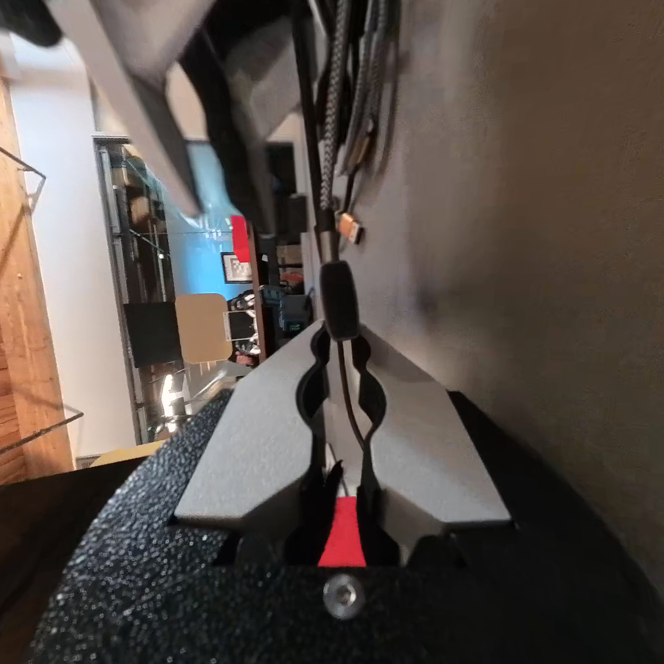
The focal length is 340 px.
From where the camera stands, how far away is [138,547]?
0.06m

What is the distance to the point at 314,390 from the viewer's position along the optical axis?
0.10 m

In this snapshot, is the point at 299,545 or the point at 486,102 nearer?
the point at 486,102

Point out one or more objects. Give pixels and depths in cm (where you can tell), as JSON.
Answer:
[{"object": "thin black cable", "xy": [343, 370]}, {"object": "orange USB plug", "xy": [350, 228], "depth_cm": 24.6}]

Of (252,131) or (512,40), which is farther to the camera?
(252,131)

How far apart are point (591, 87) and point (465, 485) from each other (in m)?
0.08

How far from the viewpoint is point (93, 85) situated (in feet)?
12.13

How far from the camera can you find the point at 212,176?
3.92 meters

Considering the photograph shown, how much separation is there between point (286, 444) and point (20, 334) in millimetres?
4592

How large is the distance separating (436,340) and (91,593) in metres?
0.12

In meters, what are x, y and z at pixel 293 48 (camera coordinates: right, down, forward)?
(-0.015, -0.110, 0.145)

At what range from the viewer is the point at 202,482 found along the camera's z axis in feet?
0.22

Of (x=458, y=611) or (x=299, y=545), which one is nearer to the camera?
(x=458, y=611)

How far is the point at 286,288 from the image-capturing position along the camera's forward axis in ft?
5.98

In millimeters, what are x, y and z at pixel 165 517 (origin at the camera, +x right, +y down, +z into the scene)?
(-31, 35, 62)

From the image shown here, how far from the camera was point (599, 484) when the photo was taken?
66 millimetres

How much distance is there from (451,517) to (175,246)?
14.084 ft

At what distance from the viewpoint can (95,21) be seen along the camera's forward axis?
104mm
